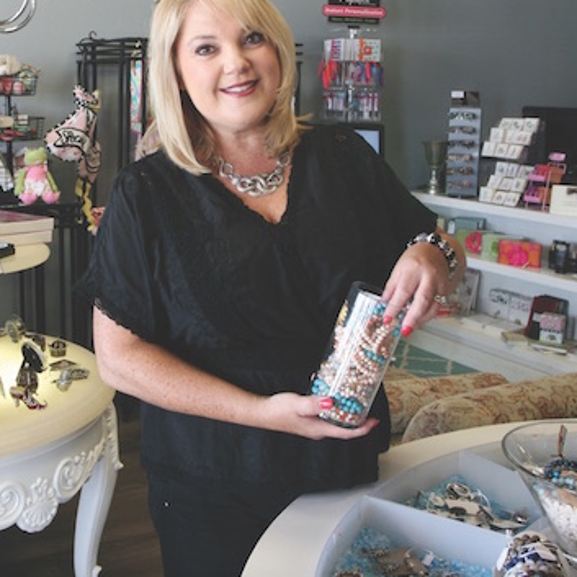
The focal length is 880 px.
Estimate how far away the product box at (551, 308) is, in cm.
456.2
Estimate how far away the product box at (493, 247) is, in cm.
492.2
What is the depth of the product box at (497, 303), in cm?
493.0
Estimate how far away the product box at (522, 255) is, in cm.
471.9
